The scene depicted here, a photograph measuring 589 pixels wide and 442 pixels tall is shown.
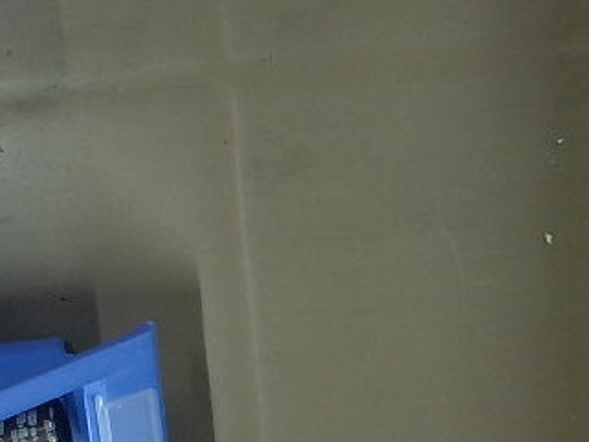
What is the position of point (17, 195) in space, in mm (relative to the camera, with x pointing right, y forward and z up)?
(-141, 423, 13)

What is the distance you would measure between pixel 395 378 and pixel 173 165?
16.6cm

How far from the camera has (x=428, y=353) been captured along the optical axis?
46.3cm

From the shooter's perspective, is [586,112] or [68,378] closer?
[68,378]

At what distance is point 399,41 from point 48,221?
199mm

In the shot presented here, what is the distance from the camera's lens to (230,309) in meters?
0.447

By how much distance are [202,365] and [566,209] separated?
20.8 centimetres

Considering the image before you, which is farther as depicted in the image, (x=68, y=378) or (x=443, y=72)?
(x=443, y=72)

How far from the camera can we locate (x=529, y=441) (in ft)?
1.576

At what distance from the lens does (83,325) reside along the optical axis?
440mm

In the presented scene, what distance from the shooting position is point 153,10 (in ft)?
1.349

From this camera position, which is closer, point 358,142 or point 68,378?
point 68,378

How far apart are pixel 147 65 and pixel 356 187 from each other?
123mm

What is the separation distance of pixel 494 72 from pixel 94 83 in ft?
0.661

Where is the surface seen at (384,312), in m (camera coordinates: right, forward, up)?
(0.047, 0.456, -0.049)

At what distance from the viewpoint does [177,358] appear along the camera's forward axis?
0.450 metres

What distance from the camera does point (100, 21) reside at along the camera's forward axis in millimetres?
409

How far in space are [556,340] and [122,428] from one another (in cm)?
24.0

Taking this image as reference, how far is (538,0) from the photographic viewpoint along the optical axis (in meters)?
0.431

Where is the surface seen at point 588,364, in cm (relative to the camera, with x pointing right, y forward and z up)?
(15.8, 47.4, -7.7)

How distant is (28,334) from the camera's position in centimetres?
43.8
